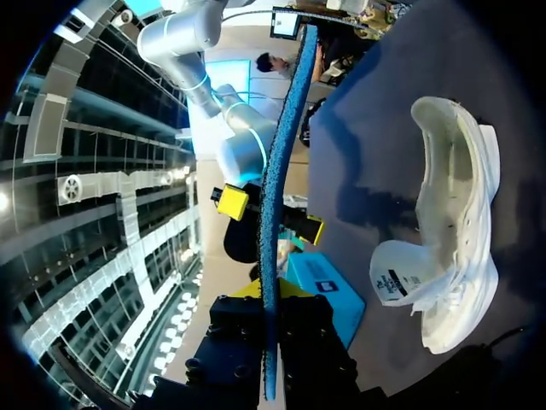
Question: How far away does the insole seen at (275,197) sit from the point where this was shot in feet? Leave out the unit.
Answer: 0.2

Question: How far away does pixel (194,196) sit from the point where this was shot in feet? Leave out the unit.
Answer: 21.1

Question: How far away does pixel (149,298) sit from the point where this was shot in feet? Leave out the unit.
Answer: 13.4

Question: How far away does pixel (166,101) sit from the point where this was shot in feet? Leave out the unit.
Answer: 14.4

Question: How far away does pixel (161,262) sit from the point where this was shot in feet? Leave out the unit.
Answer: 16.4

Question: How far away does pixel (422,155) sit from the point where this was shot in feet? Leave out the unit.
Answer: 0.7

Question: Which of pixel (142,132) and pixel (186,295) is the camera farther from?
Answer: pixel (186,295)

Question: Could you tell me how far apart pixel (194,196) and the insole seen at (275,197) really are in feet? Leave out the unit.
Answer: 23.0

